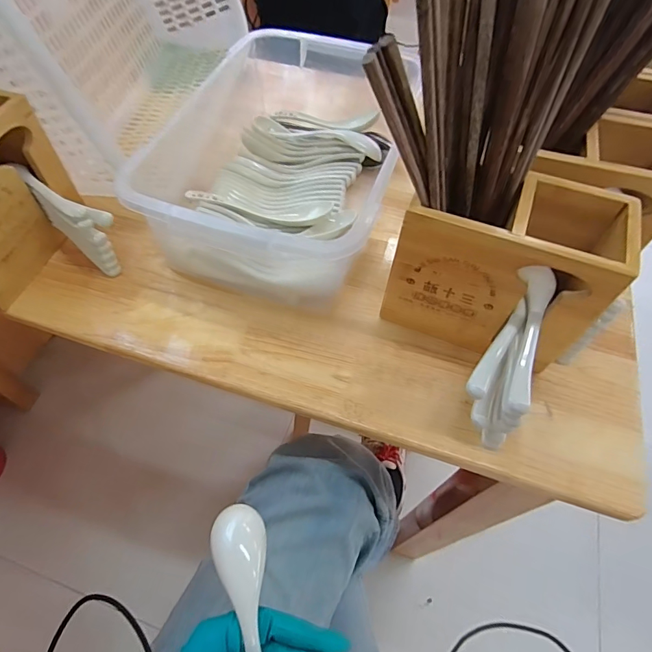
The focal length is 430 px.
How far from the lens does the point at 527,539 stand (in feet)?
3.370

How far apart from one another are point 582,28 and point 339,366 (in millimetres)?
313

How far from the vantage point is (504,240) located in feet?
1.087

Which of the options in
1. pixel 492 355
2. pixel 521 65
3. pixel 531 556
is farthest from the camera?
pixel 531 556

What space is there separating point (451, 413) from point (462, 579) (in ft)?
2.475

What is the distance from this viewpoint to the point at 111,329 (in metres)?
0.428

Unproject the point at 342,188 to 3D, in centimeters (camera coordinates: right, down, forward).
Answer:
(2.0, -17.4, 54.6)

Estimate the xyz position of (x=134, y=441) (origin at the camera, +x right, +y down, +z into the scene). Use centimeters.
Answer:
(-54.2, 32.7, 117.5)

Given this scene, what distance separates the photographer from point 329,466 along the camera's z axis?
0.446 metres

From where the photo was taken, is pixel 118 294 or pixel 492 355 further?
pixel 118 294

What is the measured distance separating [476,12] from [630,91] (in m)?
0.292

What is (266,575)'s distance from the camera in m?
0.393

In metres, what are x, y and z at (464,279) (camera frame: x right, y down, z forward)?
(0.118, -0.039, 0.371)

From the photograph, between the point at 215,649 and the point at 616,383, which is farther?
the point at 616,383

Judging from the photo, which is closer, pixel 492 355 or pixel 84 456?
pixel 492 355

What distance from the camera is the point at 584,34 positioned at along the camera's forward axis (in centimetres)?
30.2

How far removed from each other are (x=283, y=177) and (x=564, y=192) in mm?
328

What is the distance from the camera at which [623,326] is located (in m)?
0.467

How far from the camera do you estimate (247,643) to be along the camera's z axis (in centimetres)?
28.0

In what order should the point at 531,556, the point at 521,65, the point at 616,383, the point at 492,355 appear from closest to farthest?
the point at 521,65 < the point at 492,355 < the point at 616,383 < the point at 531,556

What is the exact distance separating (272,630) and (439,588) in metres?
0.805

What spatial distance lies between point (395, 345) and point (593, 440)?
0.633ft

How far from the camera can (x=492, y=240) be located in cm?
33.5
